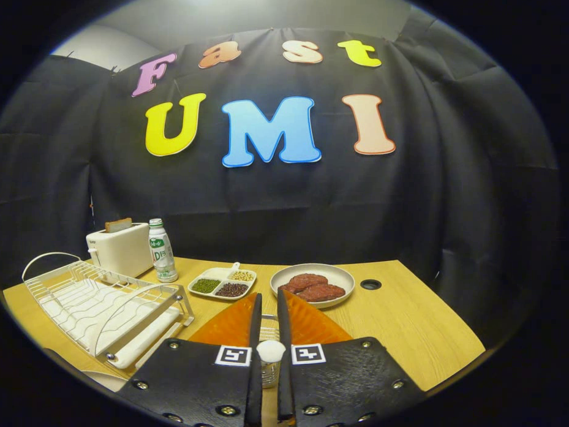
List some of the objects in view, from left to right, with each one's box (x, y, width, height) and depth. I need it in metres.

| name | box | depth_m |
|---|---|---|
| white toaster | [86, 223, 67, 55] | 0.439 |
| bread slice | [105, 217, 27, 16] | 0.513 |
| yellow letter U | [145, 93, 61, 63] | 0.684 |
| white green bottle | [148, 218, 30, 64] | 0.454 |
| white divided plate | [188, 263, 69, 38] | 0.513 |
| blue letter M | [222, 97, 100, 70] | 0.628 |
| white divided plate | [270, 263, 85, 46] | 0.475 |
| raw meat patty | [277, 273, 51, 21] | 0.441 |
| raw meat patty | [297, 283, 48, 19] | 0.390 |
| pink letter I | [342, 94, 54, 60] | 0.602 |

